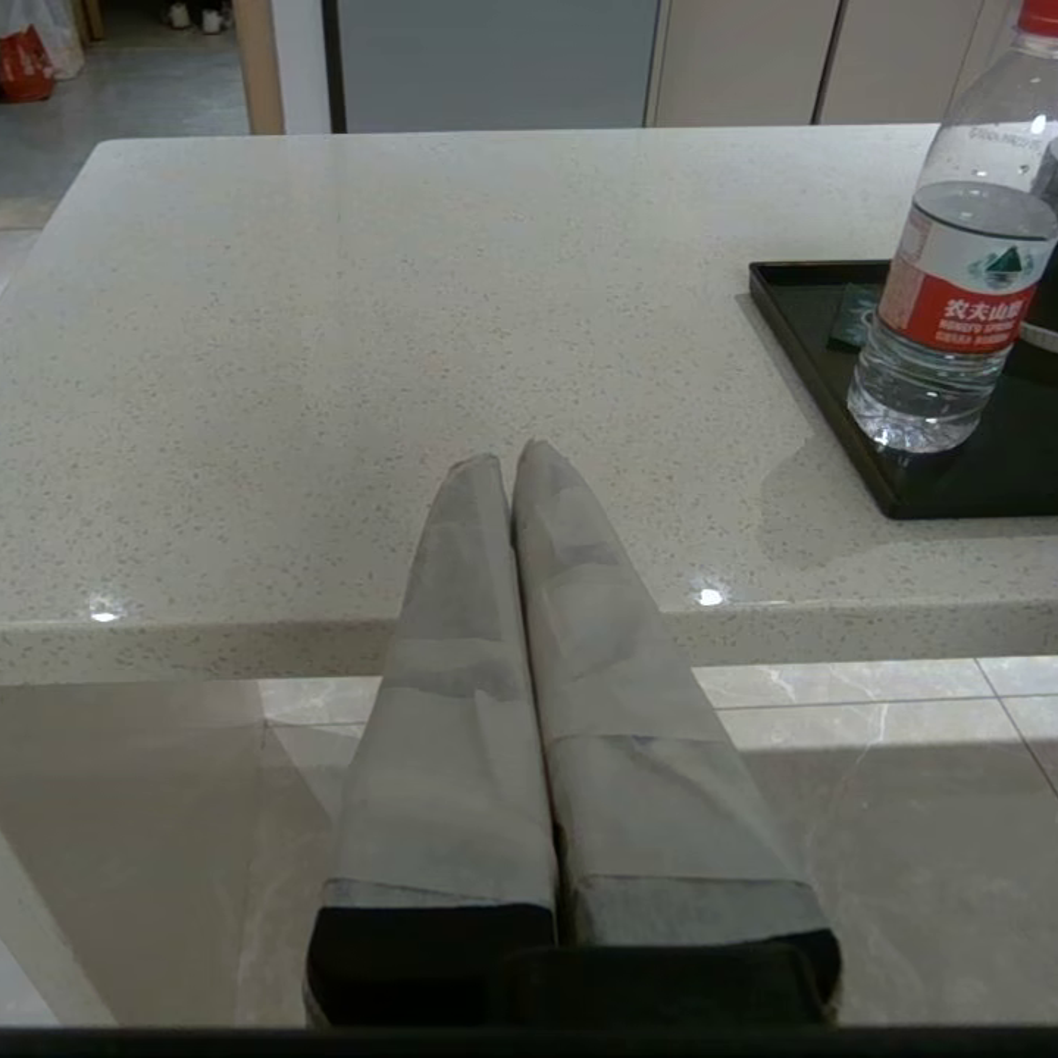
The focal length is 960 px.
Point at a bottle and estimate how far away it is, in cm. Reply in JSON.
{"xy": [989, 207], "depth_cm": 41.9}
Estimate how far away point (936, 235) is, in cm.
43.7
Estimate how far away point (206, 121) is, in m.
3.931
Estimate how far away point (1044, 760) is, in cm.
142.5
